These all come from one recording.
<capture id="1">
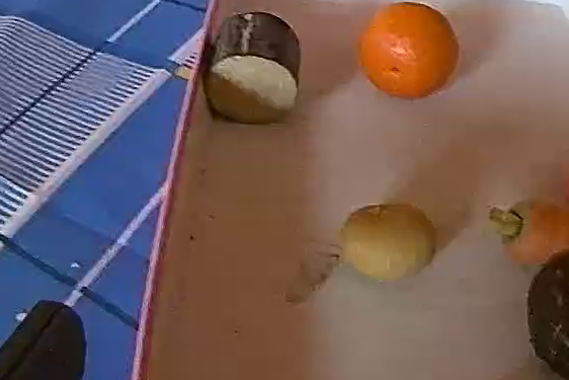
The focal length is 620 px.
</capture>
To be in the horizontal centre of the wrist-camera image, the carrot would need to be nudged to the left.
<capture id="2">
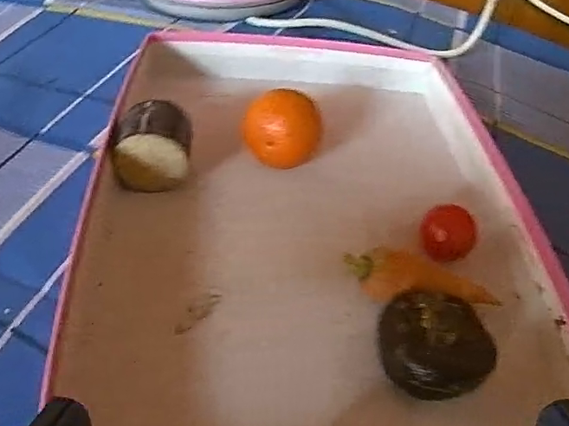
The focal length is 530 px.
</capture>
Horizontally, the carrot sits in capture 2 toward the right.
